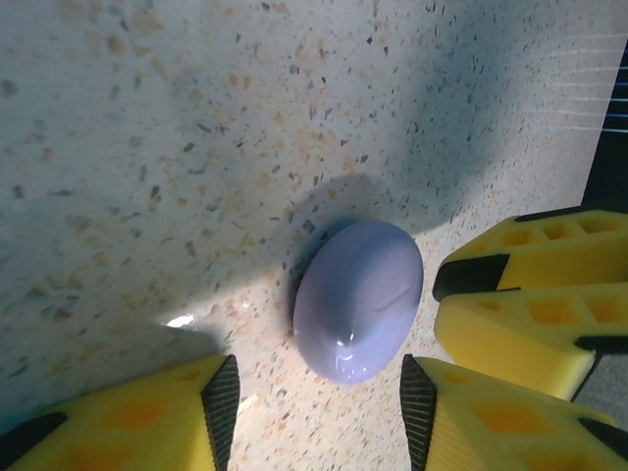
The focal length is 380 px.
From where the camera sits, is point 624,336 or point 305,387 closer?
point 624,336

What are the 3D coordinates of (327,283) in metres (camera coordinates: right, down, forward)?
(0.003, 0.012, 0.097)

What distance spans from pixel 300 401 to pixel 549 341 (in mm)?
76

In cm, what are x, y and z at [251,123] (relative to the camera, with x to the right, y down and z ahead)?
(-1.3, -2.4, 8.2)

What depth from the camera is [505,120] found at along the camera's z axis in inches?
7.74

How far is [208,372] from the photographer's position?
7.9 centimetres

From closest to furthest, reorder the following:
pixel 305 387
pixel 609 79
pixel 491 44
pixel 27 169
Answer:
1. pixel 27 169
2. pixel 305 387
3. pixel 491 44
4. pixel 609 79

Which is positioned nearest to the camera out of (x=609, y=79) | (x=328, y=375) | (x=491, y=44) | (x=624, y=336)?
(x=624, y=336)

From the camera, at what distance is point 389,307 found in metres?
0.105

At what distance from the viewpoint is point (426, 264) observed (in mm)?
171

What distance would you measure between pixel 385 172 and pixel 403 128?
0.016 metres

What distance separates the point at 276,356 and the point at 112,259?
2.25 inches

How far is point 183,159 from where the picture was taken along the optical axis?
0.073 metres

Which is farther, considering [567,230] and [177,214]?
[567,230]

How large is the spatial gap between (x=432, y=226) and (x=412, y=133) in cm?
4.8

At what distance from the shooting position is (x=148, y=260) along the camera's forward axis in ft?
0.240

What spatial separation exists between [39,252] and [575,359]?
4.16 inches

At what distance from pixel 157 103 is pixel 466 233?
171mm

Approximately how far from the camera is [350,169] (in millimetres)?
112

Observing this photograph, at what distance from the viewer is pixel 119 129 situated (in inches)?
2.49

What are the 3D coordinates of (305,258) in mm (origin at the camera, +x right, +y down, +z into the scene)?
(-2, 7, 107)

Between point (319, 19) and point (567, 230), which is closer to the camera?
point (319, 19)

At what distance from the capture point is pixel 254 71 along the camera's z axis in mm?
79
